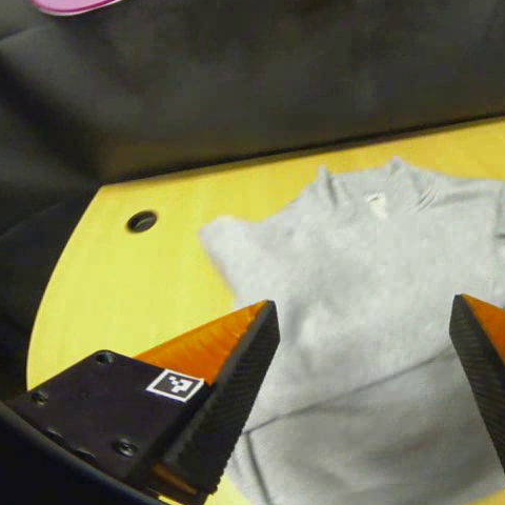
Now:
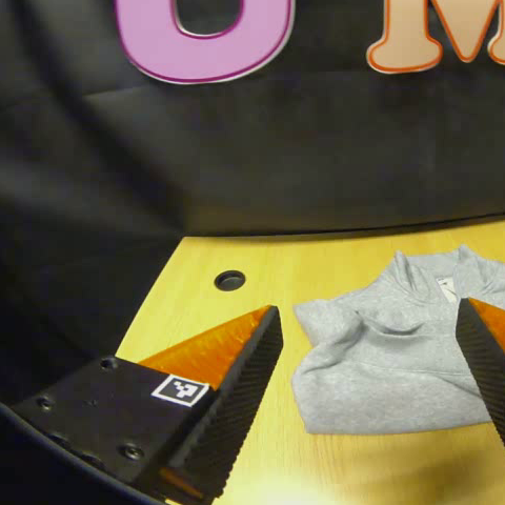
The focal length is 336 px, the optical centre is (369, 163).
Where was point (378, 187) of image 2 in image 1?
[290, 104]
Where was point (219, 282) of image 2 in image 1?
[132, 225]
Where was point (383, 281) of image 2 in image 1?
[303, 200]
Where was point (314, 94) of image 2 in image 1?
[211, 5]
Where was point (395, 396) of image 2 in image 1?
[324, 334]
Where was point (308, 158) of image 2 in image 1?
[211, 76]
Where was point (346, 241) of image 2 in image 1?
[264, 169]
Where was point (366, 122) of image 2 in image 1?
[269, 31]
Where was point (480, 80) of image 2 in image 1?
out of view
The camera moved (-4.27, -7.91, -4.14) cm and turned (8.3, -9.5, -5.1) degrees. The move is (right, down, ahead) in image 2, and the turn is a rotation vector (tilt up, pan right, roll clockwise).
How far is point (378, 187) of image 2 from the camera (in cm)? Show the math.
In image 1: (290, 104)
Lens distortion: too large to triangulate
Depth by eye ≈ 53.9 cm
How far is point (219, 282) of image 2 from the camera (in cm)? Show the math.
In image 1: (132, 225)
Lens distortion: too large to triangulate
Depth by eye ≈ 46.3 cm
